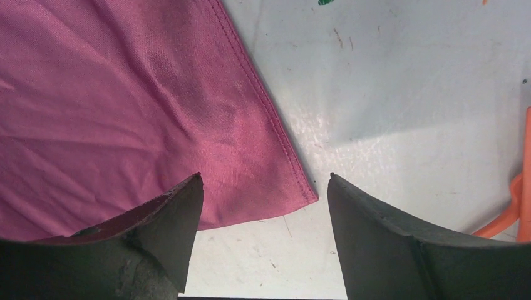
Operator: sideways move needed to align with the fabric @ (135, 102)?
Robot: 8.4 centimeters to the left or so.
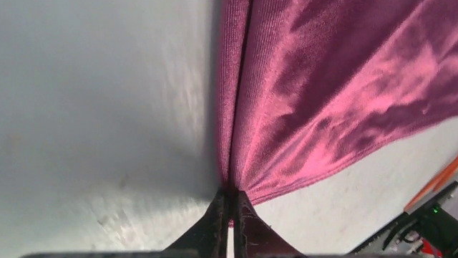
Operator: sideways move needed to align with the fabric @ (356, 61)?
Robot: 5.6 centimeters to the right or so.
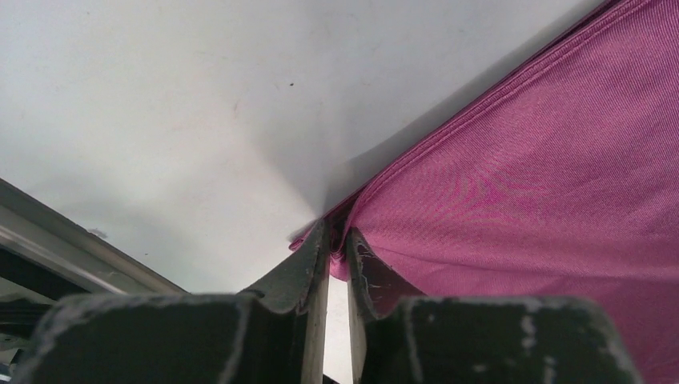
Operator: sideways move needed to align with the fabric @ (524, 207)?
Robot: 8.5 centimeters to the right or so.
